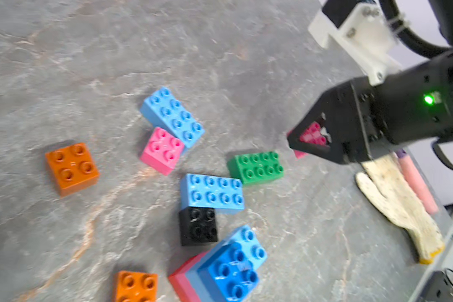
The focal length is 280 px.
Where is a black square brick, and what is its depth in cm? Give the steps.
Location: (197, 225)
Edges: (179, 227), (216, 224)
Apparent size = sqrt((216 - 179)^2 + (227 - 224)^2) = 37 px
True size: about 3.6 cm
Distance = focal length * true size / apparent size = 280 * 3.6 / 37 = 27.2 cm
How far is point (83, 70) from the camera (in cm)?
28.9
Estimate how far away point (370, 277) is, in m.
0.38
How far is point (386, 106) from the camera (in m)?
0.21
